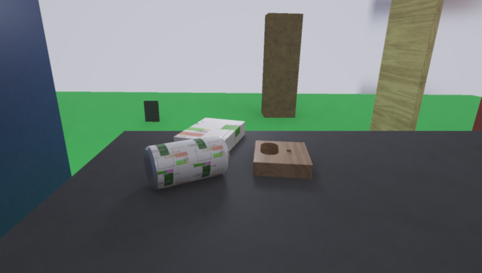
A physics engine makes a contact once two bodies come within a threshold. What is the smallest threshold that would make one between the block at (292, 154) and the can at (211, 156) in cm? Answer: 4.0 centimeters
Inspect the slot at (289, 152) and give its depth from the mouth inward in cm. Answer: 0.4 centimeters
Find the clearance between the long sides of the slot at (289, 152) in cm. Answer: 0.8 centimeters
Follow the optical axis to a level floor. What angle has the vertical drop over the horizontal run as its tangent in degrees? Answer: 18 deg
